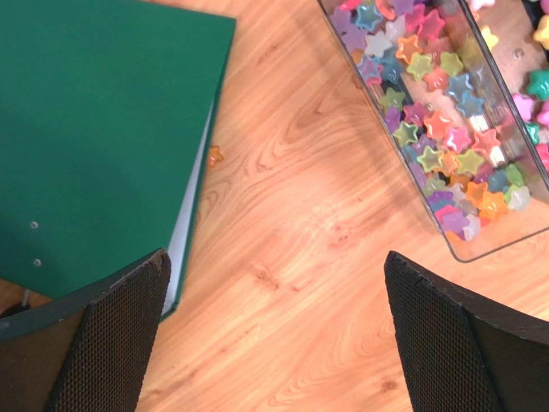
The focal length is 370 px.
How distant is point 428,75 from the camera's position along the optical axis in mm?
303

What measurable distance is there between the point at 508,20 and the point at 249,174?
24.8 centimetres

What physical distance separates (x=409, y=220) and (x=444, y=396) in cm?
26.2

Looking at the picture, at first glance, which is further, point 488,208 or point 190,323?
point 190,323

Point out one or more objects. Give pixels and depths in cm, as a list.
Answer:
- wooden desk (293, 258): 37.2 cm
- green cardboard folder (36, 129): 34.6 cm

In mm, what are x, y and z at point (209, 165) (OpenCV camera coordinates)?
(-64, -40, 367)

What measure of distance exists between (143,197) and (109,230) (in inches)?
1.73

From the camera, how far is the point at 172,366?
0.432m

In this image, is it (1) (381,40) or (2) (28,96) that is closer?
(1) (381,40)

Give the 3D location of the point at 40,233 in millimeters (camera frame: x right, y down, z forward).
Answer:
(-216, 26, 342)

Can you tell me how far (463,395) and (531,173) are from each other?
0.250 meters

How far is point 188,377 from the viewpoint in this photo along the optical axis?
0.432 meters

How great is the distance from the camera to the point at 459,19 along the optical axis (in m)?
0.260

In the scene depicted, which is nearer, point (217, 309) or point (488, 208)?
point (488, 208)

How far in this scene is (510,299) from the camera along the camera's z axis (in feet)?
1.107

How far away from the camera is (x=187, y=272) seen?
0.400m

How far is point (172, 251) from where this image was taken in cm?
37.7

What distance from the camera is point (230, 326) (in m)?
0.404
